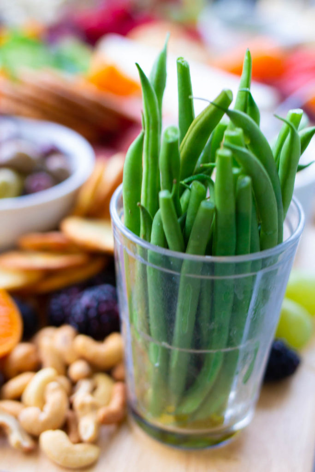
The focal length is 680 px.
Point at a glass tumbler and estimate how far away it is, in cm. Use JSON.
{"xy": [197, 331], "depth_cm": 26.0}
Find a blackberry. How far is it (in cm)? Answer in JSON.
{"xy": [96, 311], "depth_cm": 33.3}
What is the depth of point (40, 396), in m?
0.29
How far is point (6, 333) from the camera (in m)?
0.31
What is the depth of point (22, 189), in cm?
40.8
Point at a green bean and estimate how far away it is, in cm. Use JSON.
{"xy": [219, 285], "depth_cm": 24.9}
